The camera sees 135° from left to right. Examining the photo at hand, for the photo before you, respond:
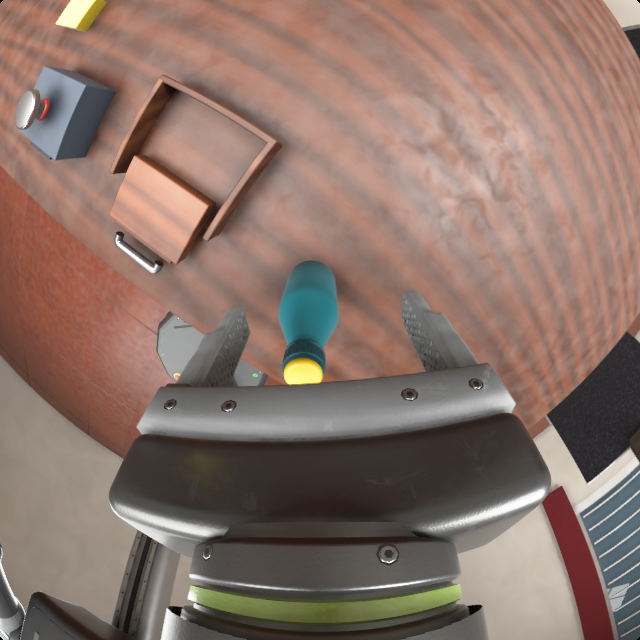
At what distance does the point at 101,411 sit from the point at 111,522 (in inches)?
46.48

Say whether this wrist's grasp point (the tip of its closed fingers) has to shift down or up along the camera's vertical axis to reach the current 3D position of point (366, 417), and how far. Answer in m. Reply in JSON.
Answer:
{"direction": "down", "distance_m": 0.029}

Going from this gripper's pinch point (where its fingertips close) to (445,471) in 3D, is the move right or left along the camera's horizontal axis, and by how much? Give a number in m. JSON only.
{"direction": "right", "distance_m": 0.024}

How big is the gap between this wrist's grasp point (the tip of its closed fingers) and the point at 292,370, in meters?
0.043

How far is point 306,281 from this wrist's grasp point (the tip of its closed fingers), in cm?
9.1

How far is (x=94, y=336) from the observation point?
4.296 feet

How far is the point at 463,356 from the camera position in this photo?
0.318ft

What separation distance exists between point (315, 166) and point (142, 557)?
2.971 ft

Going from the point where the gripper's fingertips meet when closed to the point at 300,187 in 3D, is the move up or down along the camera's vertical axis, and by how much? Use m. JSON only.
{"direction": "up", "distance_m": 0.138}

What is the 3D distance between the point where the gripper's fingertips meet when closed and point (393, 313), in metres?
0.202

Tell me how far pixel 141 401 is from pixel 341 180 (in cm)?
198.2

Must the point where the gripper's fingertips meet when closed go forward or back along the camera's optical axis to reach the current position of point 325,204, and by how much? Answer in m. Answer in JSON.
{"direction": "forward", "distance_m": 0.113}

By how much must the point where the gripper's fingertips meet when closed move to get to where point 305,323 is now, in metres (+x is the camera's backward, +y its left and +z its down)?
(-0.043, 0.013, 0.007)

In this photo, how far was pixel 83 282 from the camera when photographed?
1.125m

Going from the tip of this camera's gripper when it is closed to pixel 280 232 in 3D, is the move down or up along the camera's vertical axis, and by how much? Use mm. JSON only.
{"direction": "up", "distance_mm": 94}

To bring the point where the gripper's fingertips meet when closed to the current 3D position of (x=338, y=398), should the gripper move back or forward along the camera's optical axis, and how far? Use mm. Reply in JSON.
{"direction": "back", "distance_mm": 93}

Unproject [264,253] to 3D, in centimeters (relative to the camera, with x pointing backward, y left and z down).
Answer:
(-30.5, 6.5, -7.7)

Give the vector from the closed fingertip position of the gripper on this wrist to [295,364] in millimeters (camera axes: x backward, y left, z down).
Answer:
(-7, 18, 33)

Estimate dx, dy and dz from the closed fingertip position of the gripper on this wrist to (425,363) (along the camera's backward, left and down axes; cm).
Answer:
(4.4, -4.7, 2.5)

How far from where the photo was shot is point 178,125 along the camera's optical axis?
222 mm
